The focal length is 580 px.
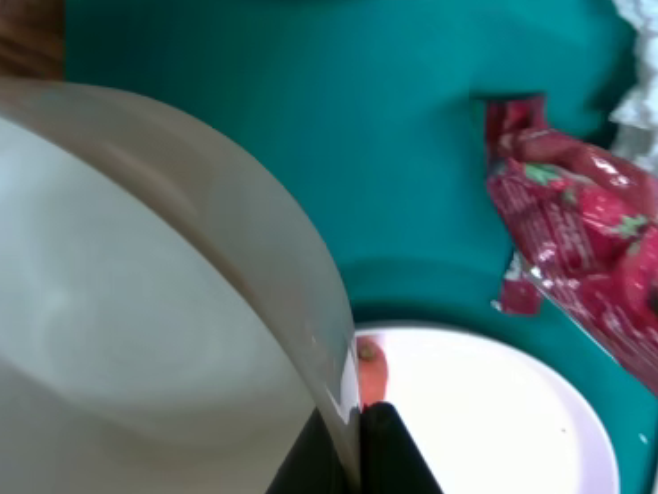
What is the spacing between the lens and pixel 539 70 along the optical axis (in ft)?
0.609

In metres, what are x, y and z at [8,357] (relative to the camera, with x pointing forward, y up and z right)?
(0.136, -0.025, -0.073)

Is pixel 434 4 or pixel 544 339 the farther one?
pixel 544 339

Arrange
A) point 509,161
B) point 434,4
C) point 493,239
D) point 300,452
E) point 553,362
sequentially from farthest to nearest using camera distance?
point 553,362
point 493,239
point 434,4
point 509,161
point 300,452

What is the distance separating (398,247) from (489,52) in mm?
73

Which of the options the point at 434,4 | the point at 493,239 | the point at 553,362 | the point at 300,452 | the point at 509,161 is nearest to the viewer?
the point at 300,452

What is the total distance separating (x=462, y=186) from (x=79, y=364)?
0.131 m

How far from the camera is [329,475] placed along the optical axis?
0.226 ft

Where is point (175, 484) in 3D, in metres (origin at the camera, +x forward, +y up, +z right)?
(0.136, -0.054, -0.035)

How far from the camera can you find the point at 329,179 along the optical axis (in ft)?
0.655

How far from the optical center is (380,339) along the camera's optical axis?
21.2cm

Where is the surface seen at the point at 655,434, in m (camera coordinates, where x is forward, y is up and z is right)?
(0.244, -0.080, 0.140)

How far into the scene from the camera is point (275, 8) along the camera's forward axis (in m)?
0.178

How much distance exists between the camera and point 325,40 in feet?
0.598

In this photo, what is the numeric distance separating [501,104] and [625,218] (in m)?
0.049

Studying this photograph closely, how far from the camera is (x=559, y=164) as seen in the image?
0.526 feet

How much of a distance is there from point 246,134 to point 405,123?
0.175ft

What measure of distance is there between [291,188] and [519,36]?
0.297 feet

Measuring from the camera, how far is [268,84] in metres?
0.187

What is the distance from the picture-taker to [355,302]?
0.218 meters

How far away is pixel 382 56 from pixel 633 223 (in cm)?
9.1

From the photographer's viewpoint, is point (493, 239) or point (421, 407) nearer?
point (493, 239)

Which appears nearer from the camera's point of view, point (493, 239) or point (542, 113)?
point (542, 113)
